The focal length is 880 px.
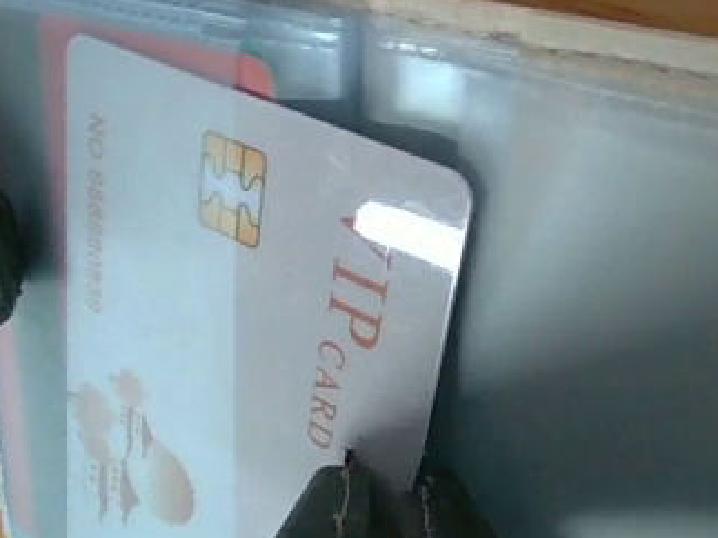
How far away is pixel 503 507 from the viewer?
9.3cm

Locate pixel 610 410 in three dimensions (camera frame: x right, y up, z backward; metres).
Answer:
(0.023, -0.013, -0.082)

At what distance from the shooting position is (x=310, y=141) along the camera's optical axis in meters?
0.087

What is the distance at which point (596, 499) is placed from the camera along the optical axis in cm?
8.6

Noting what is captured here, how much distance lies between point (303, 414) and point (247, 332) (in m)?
0.011

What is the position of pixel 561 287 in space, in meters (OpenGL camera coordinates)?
(0.018, -0.002, -0.079)

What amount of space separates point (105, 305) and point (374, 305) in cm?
4.3

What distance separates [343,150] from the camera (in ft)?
0.280

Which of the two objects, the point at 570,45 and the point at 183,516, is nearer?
the point at 570,45

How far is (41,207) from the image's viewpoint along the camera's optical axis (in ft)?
0.388

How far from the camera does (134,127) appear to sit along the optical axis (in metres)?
0.101

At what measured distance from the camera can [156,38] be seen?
9.6cm

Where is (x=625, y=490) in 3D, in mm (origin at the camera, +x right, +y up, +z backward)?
(25, -21, -84)

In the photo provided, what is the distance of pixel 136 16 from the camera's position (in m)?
0.097

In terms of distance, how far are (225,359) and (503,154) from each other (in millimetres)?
44

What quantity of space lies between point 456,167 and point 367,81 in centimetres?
1.3

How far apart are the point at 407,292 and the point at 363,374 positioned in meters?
0.012

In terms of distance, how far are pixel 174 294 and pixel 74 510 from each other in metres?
0.048

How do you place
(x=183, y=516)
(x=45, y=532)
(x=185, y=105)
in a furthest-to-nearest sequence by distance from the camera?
(x=45, y=532) > (x=183, y=516) > (x=185, y=105)

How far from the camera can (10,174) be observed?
0.122 meters

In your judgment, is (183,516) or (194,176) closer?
(194,176)

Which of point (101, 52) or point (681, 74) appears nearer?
point (681, 74)

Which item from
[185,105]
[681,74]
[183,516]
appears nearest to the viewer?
[681,74]
